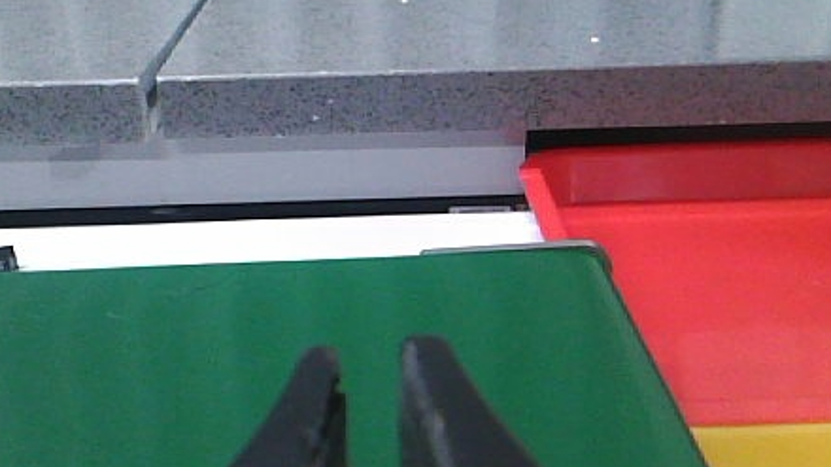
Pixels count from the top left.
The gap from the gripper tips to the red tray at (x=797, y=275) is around 419mm.
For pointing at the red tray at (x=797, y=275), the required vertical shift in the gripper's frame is down.
